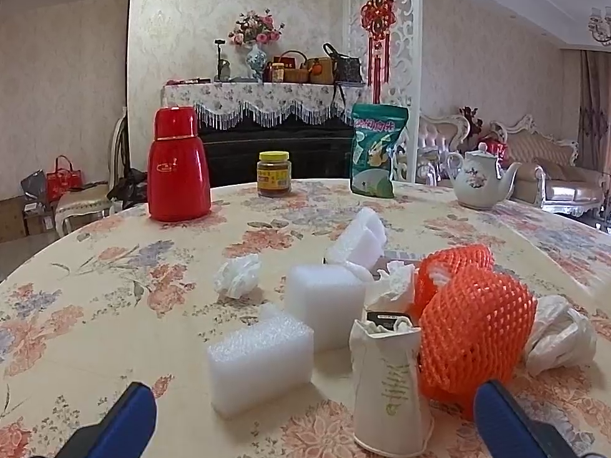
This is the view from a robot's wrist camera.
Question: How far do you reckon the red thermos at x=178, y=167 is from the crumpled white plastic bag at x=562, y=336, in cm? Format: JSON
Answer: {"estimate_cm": 71}

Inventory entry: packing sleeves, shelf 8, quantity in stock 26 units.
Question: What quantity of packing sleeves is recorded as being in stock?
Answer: The recorded quantity in stock is 26 units.

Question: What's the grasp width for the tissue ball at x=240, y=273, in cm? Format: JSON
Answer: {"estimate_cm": 5}

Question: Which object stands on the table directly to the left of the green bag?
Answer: A jar with a yellow lid stands directly to the left of the green bag.

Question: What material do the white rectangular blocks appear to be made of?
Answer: Plastic foam

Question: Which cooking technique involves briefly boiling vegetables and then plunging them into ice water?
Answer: Blanching

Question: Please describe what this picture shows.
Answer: The picture shows a table with a floral covering in a furnished room, holding foam blocks, crumpled white items, a paper cup, netting and several household containers.

